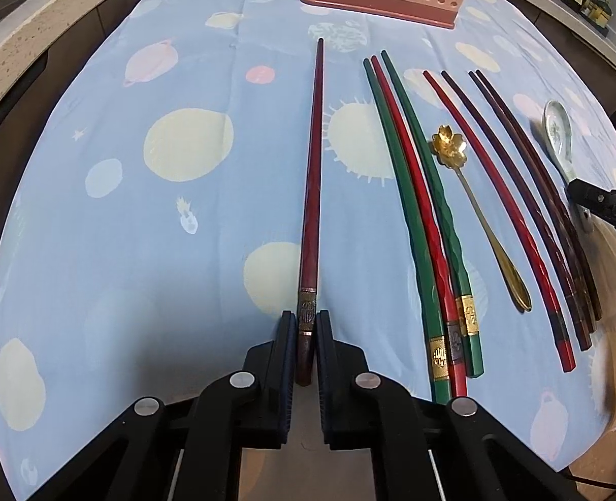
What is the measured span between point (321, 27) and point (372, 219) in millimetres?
190

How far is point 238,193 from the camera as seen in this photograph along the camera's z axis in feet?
0.477

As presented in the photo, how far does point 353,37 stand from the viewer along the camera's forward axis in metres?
0.216

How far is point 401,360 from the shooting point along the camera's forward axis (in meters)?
0.123

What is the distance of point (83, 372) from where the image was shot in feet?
0.339

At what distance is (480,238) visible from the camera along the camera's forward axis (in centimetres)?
15.3

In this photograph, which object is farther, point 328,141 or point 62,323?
point 328,141

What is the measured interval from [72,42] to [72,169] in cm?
20.3

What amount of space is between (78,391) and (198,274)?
80mm

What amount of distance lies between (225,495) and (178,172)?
0.471ft

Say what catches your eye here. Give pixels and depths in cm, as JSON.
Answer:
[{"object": "blue spotted cloth", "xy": [126, 264], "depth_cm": 12.5}, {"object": "dark red chopstick", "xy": [312, 173], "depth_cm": 15.5}, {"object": "gold flower spoon", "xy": [477, 209], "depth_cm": 16.1}]

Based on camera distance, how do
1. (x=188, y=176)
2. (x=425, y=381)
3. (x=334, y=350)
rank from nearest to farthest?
(x=334, y=350) → (x=425, y=381) → (x=188, y=176)

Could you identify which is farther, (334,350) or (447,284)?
(447,284)

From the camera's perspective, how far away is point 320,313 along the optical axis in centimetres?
12.2

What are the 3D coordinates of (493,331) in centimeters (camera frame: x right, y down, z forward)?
(9.3, 4.1, 13.3)

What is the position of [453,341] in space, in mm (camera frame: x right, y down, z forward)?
(66, 42, 127)

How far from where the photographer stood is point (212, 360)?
4.53 inches

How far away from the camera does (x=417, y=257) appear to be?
142 millimetres
